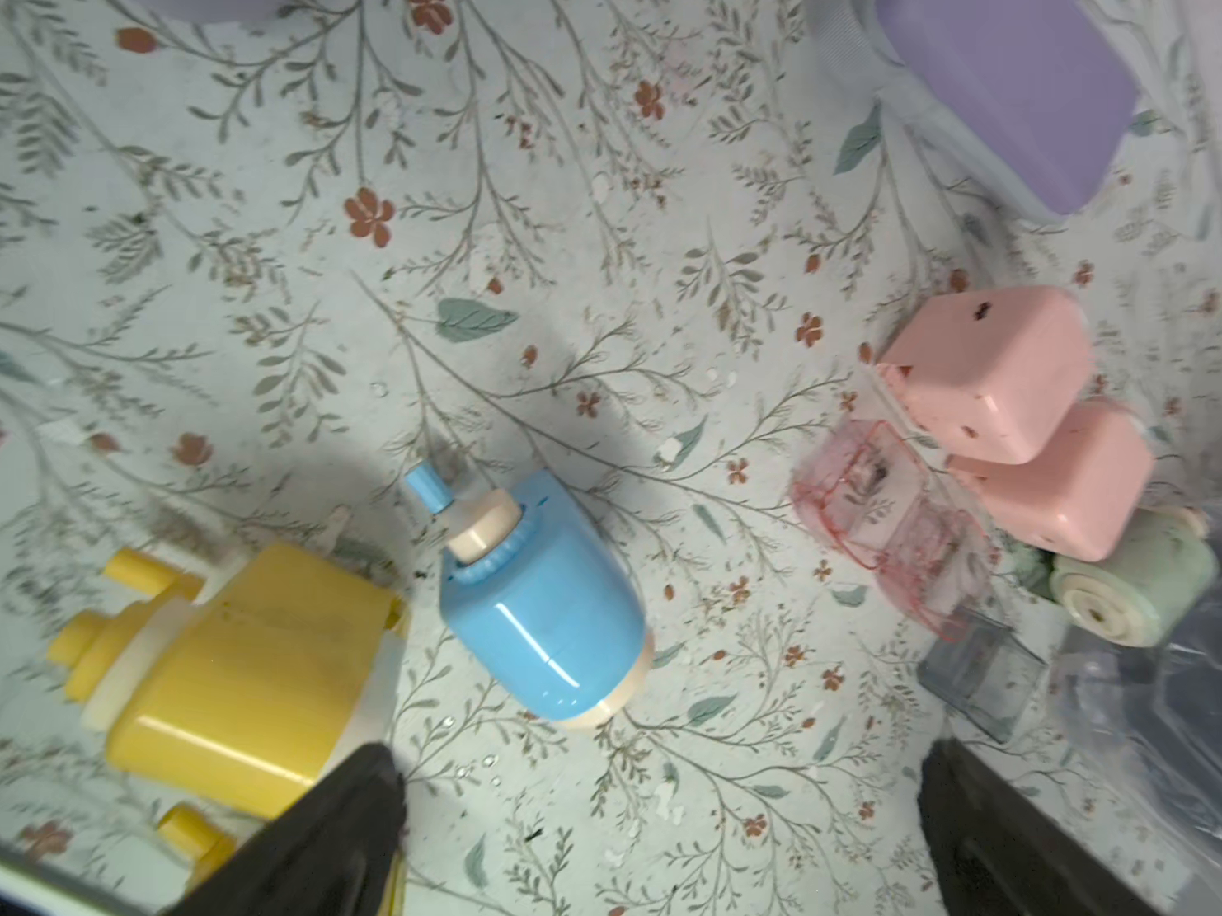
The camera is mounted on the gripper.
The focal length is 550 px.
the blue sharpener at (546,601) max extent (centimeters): 9
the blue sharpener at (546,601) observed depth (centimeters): 17
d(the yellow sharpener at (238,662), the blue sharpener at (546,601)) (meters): 0.08
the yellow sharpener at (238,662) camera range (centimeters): 15
